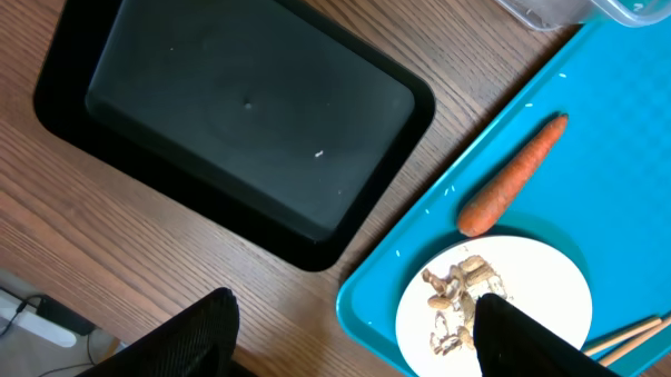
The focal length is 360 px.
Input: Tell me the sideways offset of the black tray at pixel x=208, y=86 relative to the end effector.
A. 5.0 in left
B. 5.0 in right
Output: A. 5.0 in left
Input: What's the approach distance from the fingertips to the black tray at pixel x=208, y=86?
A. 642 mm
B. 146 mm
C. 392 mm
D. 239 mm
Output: D. 239 mm
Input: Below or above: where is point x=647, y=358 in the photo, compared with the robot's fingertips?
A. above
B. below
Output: B. below
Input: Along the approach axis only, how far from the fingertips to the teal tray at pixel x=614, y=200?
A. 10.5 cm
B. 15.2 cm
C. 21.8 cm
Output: C. 21.8 cm
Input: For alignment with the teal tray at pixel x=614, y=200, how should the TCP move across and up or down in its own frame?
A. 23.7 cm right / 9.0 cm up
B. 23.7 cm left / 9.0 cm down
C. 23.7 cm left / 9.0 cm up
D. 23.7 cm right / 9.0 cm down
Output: D. 23.7 cm right / 9.0 cm down
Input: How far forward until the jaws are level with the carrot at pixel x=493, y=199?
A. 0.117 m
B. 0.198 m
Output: B. 0.198 m
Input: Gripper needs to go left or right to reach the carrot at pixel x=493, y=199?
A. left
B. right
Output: B. right
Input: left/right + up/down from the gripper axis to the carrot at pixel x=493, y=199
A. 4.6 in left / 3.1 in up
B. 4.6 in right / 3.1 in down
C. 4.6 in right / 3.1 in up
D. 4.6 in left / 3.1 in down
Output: B. 4.6 in right / 3.1 in down
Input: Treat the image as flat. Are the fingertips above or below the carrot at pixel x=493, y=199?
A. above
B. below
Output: B. below
